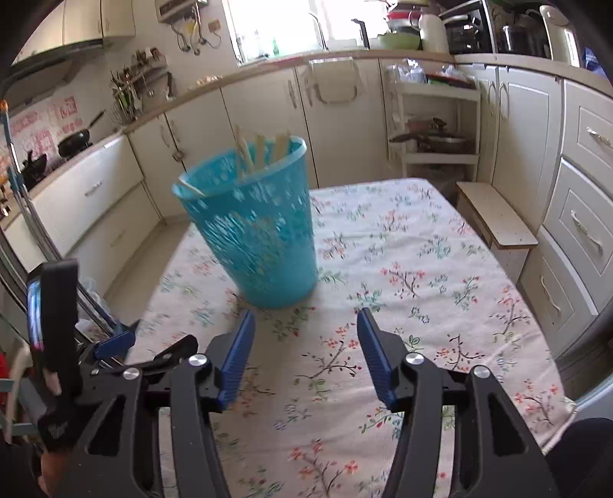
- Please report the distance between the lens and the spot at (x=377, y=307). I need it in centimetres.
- ~24cm
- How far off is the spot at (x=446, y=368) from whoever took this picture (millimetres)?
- ~167mm
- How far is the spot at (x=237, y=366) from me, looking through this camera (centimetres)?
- ~9cm
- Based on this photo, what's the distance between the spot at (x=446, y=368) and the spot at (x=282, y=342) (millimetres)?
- ~163mm
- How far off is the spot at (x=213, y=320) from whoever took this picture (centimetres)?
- ~26cm
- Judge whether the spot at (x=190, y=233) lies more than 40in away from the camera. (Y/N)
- N
